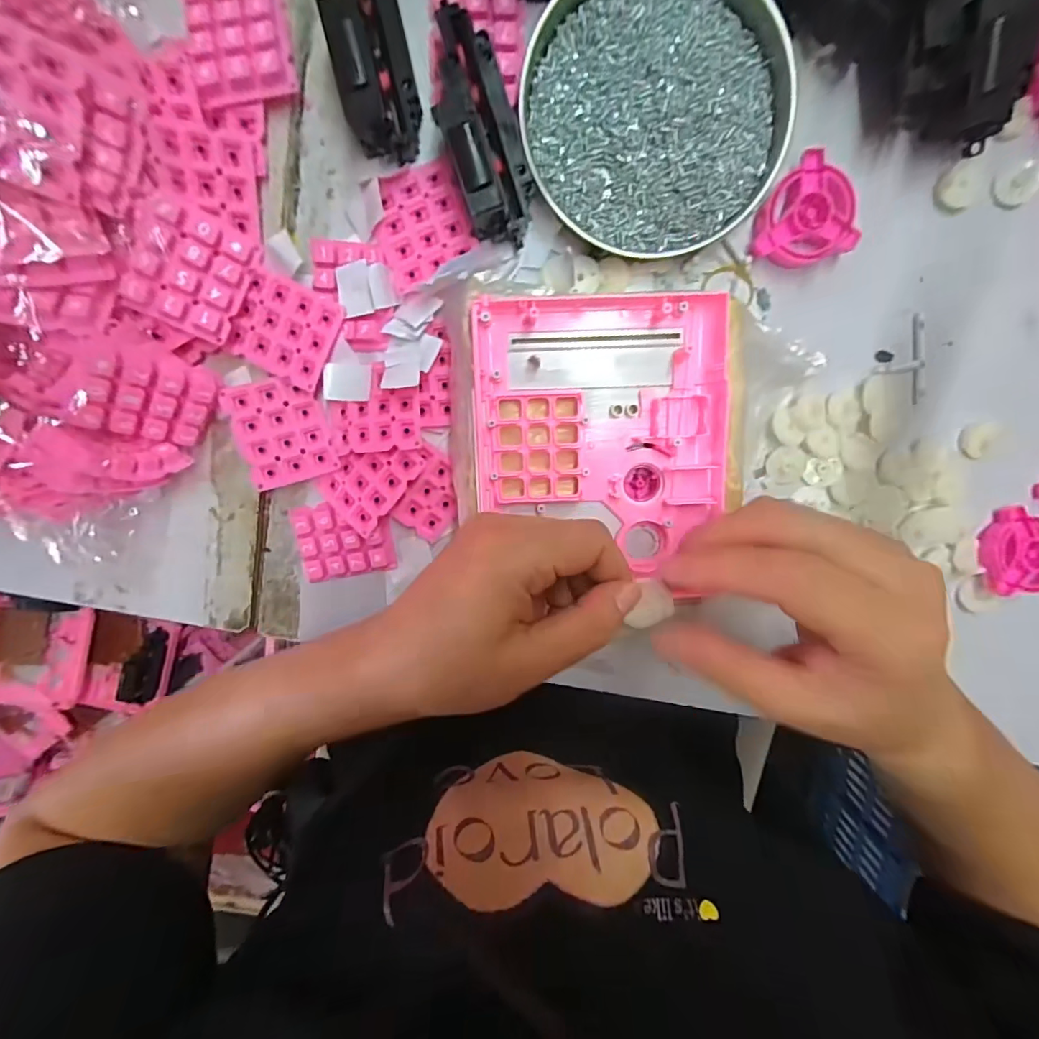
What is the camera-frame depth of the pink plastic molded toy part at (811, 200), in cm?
26.7
